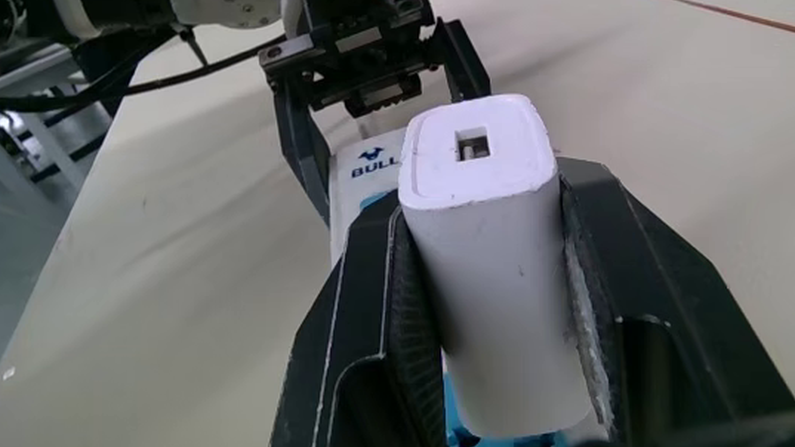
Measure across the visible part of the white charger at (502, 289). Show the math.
True size ≈ 5.5 cm
Opposite edges: (460, 103), (535, 434)
Apparent size = sqrt((535 - 460)^2 + (434 - 103)^2) = 339 px
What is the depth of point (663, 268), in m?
0.066
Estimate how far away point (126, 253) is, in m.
0.296
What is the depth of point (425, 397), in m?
0.070
